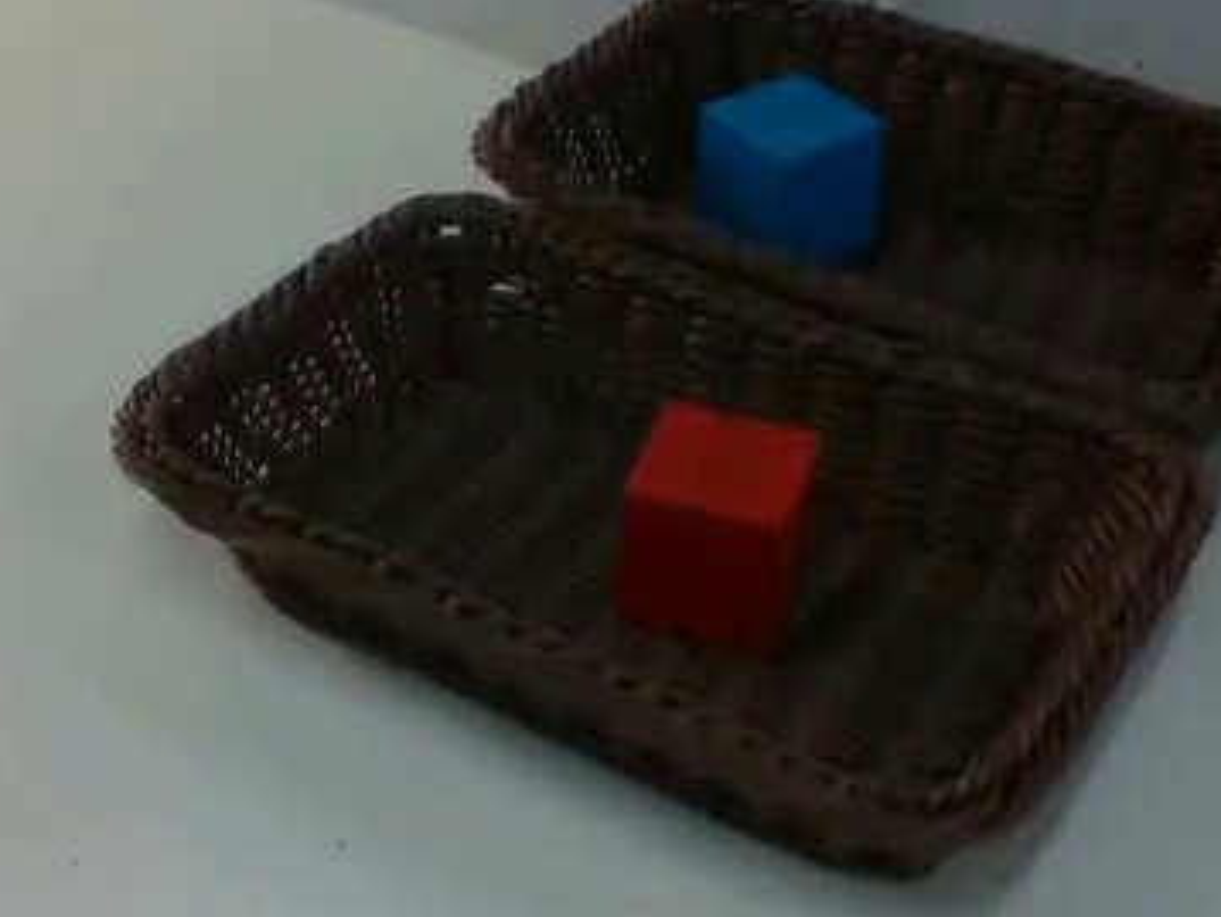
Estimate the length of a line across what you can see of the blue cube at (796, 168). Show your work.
True span: about 6.7 cm
Opposite edges: (696, 160), (880, 175)
Span in the image = sqrt((880 - 696)^2 + (175 - 160)^2) = 185 px
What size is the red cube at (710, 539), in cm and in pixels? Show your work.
True span: about 6.6 cm
Opposite edges: (693, 636), (732, 417)
Span in the image = sqrt((732 - 693)^2 + (636 - 417)^2) = 222 px
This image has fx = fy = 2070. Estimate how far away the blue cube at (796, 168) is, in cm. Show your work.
Distance = focal length * true span / span in the image = 2070 * 6.7 / 185 = 75.0 cm
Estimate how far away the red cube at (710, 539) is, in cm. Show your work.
Distance = focal length * true span / span in the image = 2070 * 6.6 / 222 = 61.5 cm
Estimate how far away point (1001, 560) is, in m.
0.64
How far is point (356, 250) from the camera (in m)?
0.69
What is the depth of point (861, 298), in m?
0.67
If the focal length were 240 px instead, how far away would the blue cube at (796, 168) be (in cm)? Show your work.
Distance = focal length * true span / span in the image = 240 * 6.7 / 185 = 8.7 cm
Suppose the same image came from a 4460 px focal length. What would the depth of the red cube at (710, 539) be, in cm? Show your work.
Distance = focal length * true span / span in the image = 4460 * 6.6 / 222 = 132.6 cm
